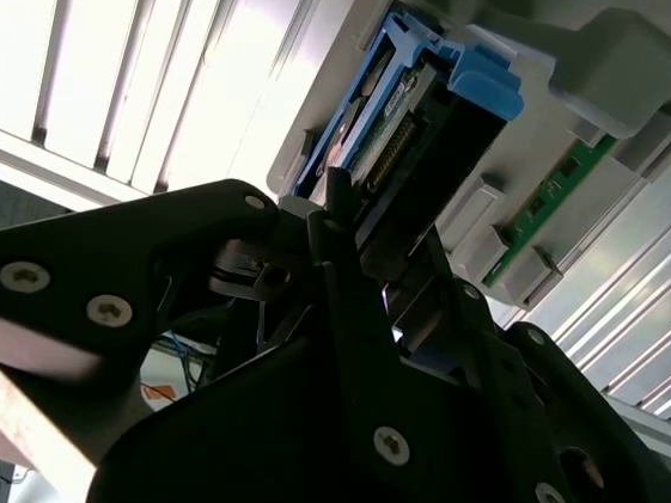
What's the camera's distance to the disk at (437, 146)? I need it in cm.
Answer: 12.3
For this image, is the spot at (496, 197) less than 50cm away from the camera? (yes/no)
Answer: Yes.
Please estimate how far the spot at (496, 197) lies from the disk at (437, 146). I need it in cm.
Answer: 18.6
